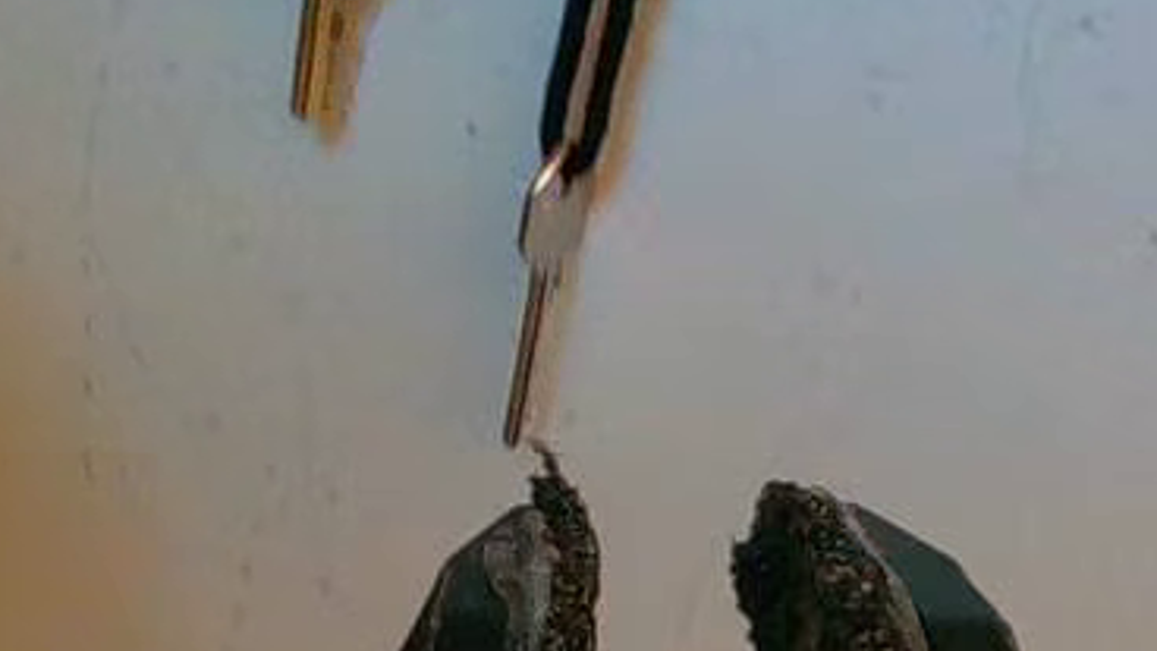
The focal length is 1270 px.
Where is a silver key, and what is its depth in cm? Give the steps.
Position in the image: (554, 205)
Edges: (508, 445), (562, 176)
Size in pixels = sqrt((562 - 508)^2 + (445 - 176)^2) = 274 px
Actual size ≈ 4.4 cm
Distance = focal length * actual size / size in pixels = 1270 * 4.4 / 274 = 20.4 cm
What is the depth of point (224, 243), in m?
0.22
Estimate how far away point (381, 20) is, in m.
0.20
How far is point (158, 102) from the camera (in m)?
0.21
